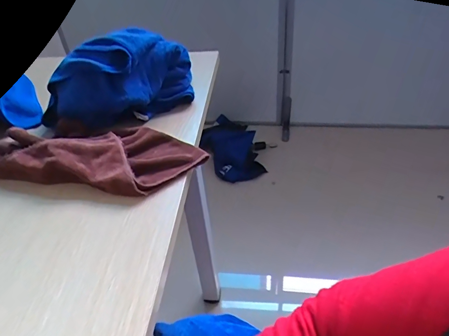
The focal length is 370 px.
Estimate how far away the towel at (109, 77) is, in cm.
71.7
